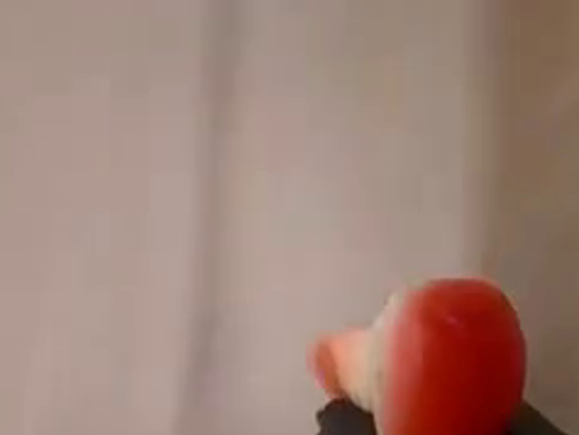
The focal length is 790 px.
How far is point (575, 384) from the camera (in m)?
0.13
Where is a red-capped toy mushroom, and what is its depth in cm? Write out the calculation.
Pixel: (428, 370)
Endpoints: (377, 425), (522, 338)
Span in the image = sqrt((522 - 377)**2 + (425 - 338)**2) = 169 px
Actual span ~ 1.9 cm
Distance from the camera = focal length * actual span / span in the image = 790 * 1.9 / 169 = 8.9 cm
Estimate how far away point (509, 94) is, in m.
0.13
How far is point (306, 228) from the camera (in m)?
0.13
